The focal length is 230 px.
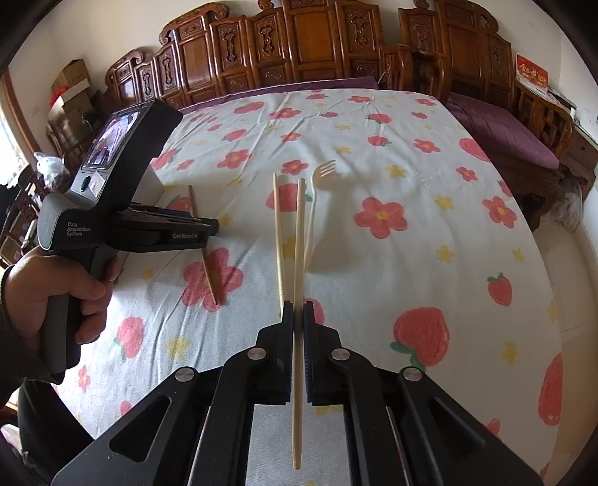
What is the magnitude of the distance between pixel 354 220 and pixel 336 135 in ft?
0.609

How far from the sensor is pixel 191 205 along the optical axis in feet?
0.928

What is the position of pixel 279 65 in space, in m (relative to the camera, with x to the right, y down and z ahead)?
(-0.097, -0.983, 0.914)

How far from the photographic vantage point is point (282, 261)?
0.687ft

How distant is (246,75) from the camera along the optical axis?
0.974m

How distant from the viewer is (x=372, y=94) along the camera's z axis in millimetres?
451

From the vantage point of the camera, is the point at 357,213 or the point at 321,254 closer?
the point at 321,254

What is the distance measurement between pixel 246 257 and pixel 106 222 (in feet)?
0.448

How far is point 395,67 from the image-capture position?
55.5cm

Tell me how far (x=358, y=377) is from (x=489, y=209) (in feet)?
0.893

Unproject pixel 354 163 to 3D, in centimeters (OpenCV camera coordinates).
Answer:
(7.4, -11.7, 28.1)

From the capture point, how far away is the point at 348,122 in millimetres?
357

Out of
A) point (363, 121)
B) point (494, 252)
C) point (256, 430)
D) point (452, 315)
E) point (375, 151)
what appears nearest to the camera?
point (256, 430)

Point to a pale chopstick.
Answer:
[298,283]

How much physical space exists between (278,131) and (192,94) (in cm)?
122.1

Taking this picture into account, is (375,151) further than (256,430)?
Yes

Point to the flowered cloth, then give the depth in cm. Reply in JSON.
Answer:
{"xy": [392, 149], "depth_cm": 29.1}

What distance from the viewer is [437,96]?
49.3 cm

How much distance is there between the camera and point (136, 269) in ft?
0.775
